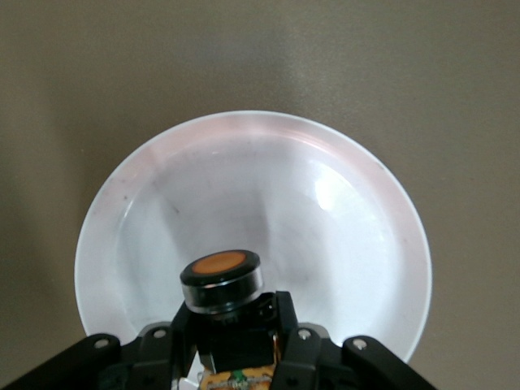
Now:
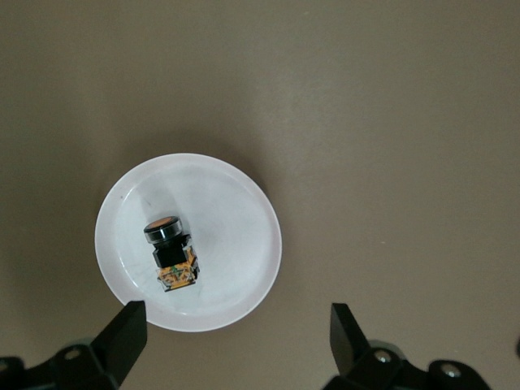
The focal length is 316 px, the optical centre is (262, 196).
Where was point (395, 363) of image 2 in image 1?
on the gripper
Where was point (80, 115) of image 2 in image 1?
[43, 39]
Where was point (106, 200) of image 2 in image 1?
[96, 203]
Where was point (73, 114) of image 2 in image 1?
[28, 35]
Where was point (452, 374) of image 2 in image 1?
on the gripper
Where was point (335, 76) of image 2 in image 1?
out of view
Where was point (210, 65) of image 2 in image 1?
out of view
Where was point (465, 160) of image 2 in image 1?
out of view
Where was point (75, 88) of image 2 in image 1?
out of view
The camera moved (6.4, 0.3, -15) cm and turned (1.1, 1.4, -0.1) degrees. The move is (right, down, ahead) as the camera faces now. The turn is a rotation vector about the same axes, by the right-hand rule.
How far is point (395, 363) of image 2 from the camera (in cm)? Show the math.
Same point in image 1: it moves with the camera, so can't triangulate
Estimated depth ~ 10.1 cm
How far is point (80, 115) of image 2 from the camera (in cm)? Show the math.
Same point in image 1: (43, 39)
Lens distortion: small
Corrected for the turn = (43, 39) rotated by (-1.1, -1.4, 0.1) degrees = (34, 43)
Parallax in y = 43 - 115 = -72 px
Pixels from centre = 43 - 196 = -153 px
Depth = (focal length * move down - pixels from centre * move ahead) / parallax = (316 * 0.3 - (-153) * (-15)) / (-72) = (94.8 - 2295) / (-72) = -2200.2 / (-72) = 30.6 cm
